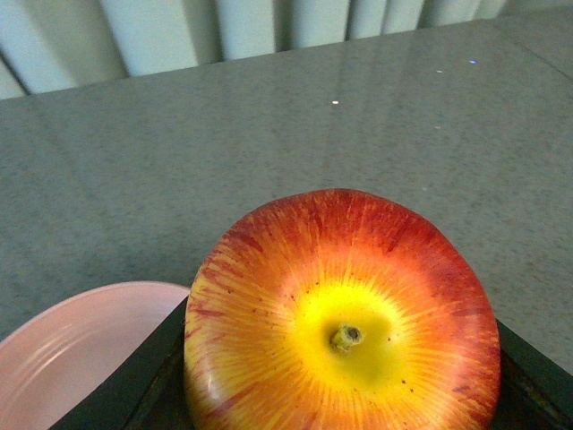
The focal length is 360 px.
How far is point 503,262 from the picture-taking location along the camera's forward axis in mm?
312

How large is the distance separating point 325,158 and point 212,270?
0.324 m

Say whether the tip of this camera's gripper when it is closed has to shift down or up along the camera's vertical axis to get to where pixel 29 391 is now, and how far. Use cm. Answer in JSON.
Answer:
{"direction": "down", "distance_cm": 8.9}

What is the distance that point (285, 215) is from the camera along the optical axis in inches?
3.05

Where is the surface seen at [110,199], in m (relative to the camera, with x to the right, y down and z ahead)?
(-0.169, -0.020, 0.343)

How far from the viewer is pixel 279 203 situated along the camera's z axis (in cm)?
8.0

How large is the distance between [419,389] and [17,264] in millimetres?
342

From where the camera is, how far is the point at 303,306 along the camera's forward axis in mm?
70

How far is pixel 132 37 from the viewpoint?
426 millimetres

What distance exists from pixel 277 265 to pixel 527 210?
36.4cm

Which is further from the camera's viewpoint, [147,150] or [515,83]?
[515,83]

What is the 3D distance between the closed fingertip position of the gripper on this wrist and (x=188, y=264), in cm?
21.8

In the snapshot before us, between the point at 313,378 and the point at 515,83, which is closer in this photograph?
the point at 313,378

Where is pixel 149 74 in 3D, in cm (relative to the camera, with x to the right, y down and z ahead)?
(-18.0, -19.2, 47.0)

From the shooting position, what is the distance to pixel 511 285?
0.979ft

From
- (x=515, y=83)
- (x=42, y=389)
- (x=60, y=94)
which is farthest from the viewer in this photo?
(x=515, y=83)

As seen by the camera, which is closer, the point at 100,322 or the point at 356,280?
the point at 356,280

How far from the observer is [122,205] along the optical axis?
0.338m

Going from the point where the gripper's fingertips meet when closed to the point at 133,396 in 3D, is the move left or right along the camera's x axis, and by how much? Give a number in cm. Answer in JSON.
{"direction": "left", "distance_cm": 3.5}

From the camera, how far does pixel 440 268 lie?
7.3cm

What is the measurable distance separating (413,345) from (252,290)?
3.2cm

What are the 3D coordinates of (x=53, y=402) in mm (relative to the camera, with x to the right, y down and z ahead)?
(-150, 117, 228)

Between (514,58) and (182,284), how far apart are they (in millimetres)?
556

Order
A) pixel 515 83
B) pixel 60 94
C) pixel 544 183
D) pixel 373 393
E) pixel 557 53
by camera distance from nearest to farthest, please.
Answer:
pixel 373 393 → pixel 544 183 → pixel 60 94 → pixel 515 83 → pixel 557 53

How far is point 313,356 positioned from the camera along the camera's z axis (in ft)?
0.221

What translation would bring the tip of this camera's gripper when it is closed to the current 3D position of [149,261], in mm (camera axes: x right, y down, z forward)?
(-125, 13, 200)

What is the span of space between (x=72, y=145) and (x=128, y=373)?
39.5cm
